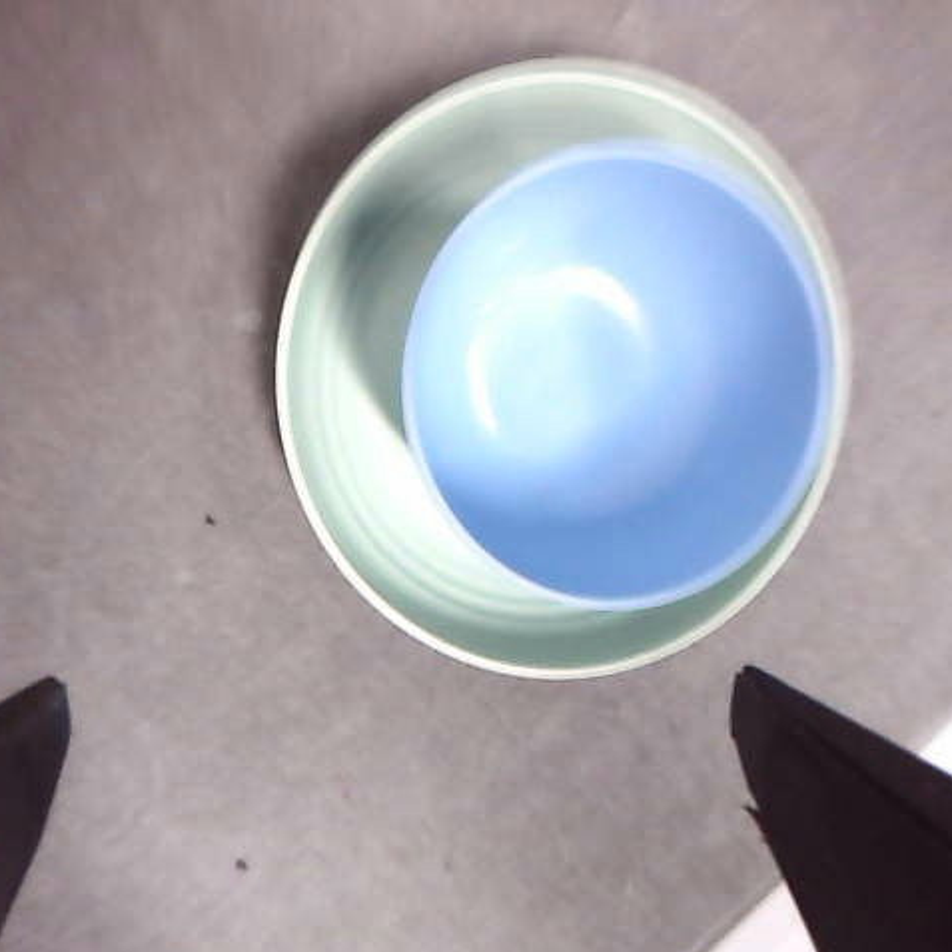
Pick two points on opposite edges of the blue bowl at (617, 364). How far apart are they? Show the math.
Physical size ~ 13.4 cm
Edge pixels: (481, 546), (762, 200)
Size in pixels = sqrt((762 - 481)**2 + (546 - 200)**2) = 446 px
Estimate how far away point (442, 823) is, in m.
0.34
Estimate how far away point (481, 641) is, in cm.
31.3
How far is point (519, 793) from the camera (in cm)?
34.1
